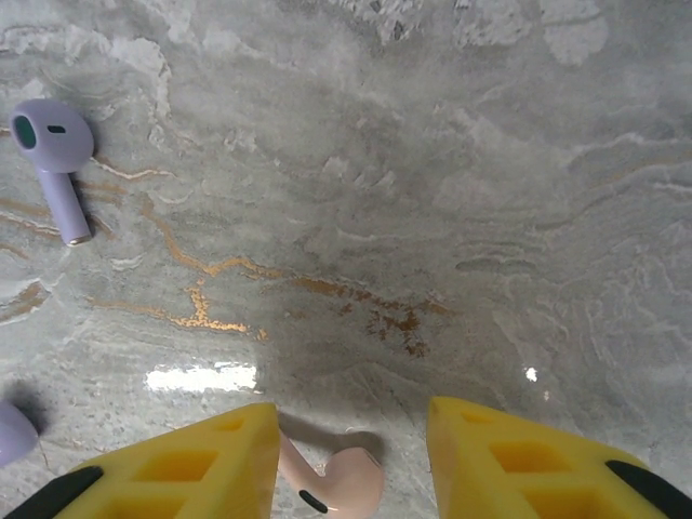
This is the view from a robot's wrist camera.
### Suppose a robot labels objects in order along a horizontal pass, and the lilac earbud @ [51, 134] gets an earlier label than the pale pink earbud @ [349, 489]. Did it start at the right or left?
Left.

### If things can only be pushed leftward in the camera's view, which of the pale pink earbud @ [349, 489] or the lilac earbud @ [51, 134] should be pushed to widen the gap between them?
The lilac earbud.

